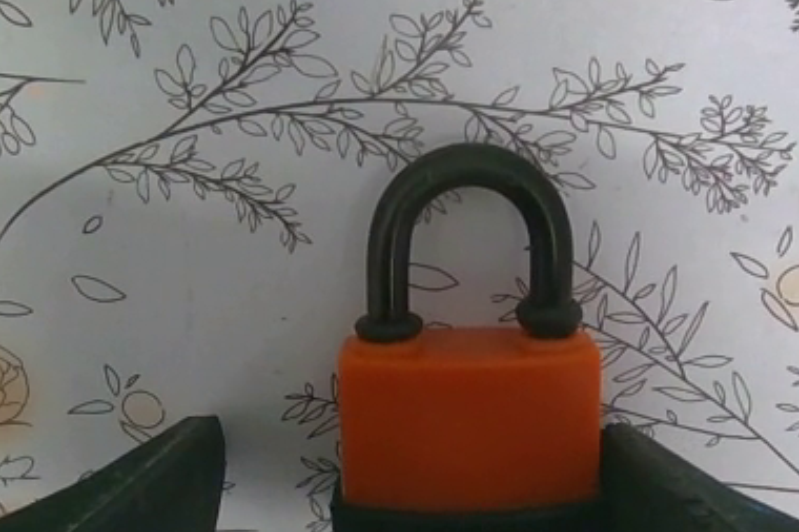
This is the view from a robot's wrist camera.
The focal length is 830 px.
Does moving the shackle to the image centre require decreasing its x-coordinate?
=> yes
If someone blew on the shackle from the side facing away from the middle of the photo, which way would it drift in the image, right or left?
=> left
